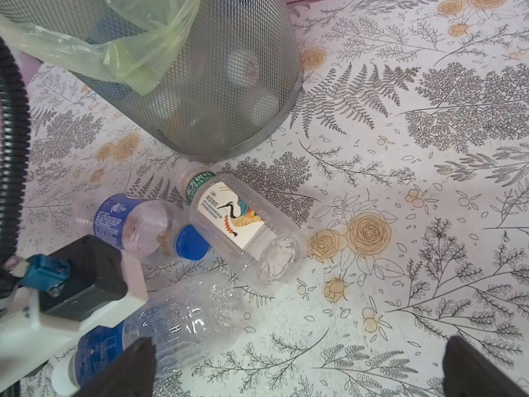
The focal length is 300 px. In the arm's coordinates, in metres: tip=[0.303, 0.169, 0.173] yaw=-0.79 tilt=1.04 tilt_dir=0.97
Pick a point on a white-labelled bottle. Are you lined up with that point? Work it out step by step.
White-labelled bottle: pixel (234, 222)
Going straight down, the gripper lands at: (359, 369)
Gap right in the picture: about -0.082 m
Gap up in the picture: about 0.095 m
Picture right, in the arm's axes = (cos(yaw), sin(yaw)) = (cos(-0.79), sin(-0.79)) = (0.704, -0.710)
Picture up, in the arm's axes = (-sin(yaw), cos(yaw)) = (0.710, 0.704)
Move = gap right * picture right + gap up * picture up = -0.082 * (0.704, -0.710) + 0.095 * (0.710, 0.704) = (0.010, 0.125) m
Goal = tip + move = (0.303, 0.169) + (0.010, 0.125) = (0.313, 0.294) m
Length of the move = sqrt(0.010^2 + 0.125^2) = 0.125 m
Lined up (within 0.02 m)? 0.125 >= 0.02, so no
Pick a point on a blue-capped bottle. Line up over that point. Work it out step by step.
Blue-capped bottle: pixel (137, 222)
Going straight down, the gripper lands at: (359, 369)
Gap right in the picture: about -0.198 m
Gap up in the picture: about 0.117 m
Picture right, in the arm's axes = (cos(yaw), sin(yaw)) = (cos(-0.79), sin(-0.79)) = (0.704, -0.710)
Picture up, in the arm's axes = (-sin(yaw), cos(yaw)) = (0.710, 0.704)
Move = gap right * picture right + gap up * picture up = -0.198 * (0.704, -0.710) + 0.117 * (0.710, 0.704) = (-0.056, 0.223) m
Goal = tip + move = (0.303, 0.169) + (-0.056, 0.223) = (0.247, 0.392) m
Length of the move = sqrt((-0.056)^2 + 0.223^2) = 0.230 m
Lined up before moving (within 0.02 m)? 0.230 >= 0.02, so no
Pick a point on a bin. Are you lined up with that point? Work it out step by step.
Bin: pixel (202, 66)
Going straight down, the gripper lands at: (359, 369)
Gap right in the picture: about -0.096 m
Gap up in the picture: about 0.210 m
Picture right, in the arm's axes = (cos(yaw), sin(yaw)) = (cos(-0.79), sin(-0.79)) = (0.704, -0.710)
Picture up, in the arm's axes = (-sin(yaw), cos(yaw)) = (0.710, 0.704)
Move = gap right * picture right + gap up * picture up = -0.096 * (0.704, -0.710) + 0.210 * (0.710, 0.704) = (0.082, 0.216) m
Goal = tip + move = (0.303, 0.169) + (0.082, 0.216) = (0.385, 0.385) m
Length of the move = sqrt(0.082^2 + 0.216^2) = 0.231 m
Lined up (within 0.02 m)? 0.231 >= 0.02, so no
